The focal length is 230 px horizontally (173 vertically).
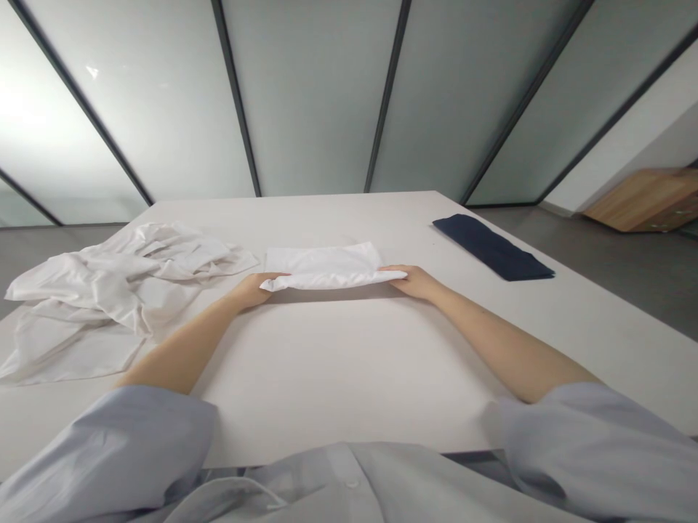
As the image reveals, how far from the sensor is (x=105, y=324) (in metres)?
0.340

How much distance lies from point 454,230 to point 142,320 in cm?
80.7

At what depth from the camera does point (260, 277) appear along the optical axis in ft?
1.352

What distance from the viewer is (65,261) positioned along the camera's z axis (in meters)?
0.364

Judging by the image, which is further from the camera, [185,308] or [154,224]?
[154,224]

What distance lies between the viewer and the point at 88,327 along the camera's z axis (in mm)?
326

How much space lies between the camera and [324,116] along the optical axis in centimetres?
163.1

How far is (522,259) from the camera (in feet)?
2.115

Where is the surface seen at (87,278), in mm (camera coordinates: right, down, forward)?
(-481, 42, 333)

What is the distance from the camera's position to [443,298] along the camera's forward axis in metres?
0.429

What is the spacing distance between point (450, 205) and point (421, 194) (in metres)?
0.143

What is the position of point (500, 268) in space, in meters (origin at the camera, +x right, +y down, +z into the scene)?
(0.351, 0.022, 0.620)

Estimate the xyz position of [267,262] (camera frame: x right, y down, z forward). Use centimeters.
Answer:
(-20.2, 0.5, 53.2)

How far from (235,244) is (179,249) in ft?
0.440

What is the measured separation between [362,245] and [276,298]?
28.1 cm

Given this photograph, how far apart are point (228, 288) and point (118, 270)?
0.673 ft

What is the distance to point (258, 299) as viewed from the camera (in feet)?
1.289

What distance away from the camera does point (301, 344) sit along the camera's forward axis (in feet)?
1.179

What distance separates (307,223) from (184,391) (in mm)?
631
